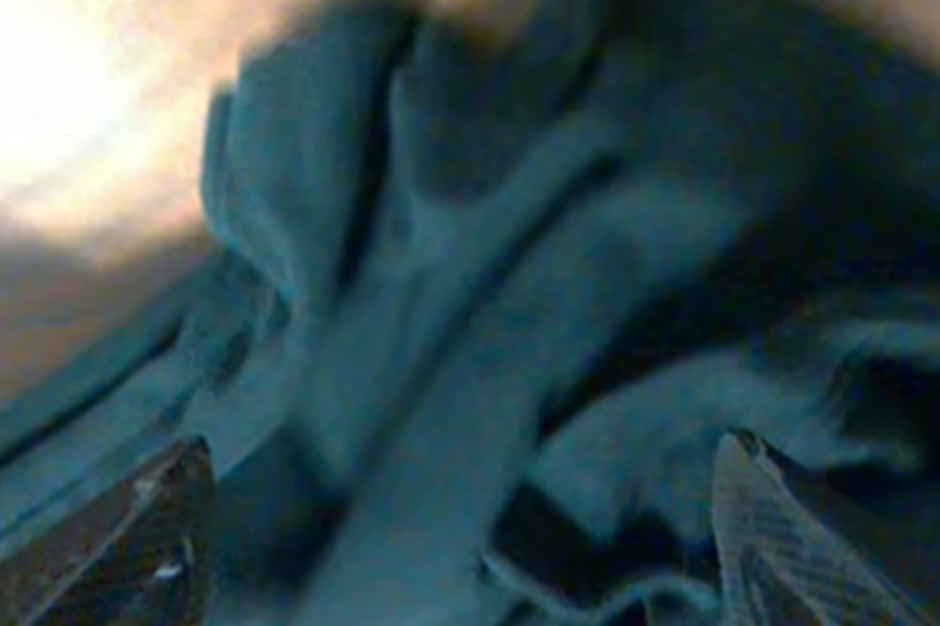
Ignoring sideways offset, the cloth at pixel 654,231 is ahead of the fingertips along the gripper's axis by 7.3 centimeters.
In the tool frame, the cloth at pixel 654,231's up/down displacement from the approach line is 0.4 centimeters up.
In the photo, the cloth at pixel 654,231 is found to the right of the gripper.
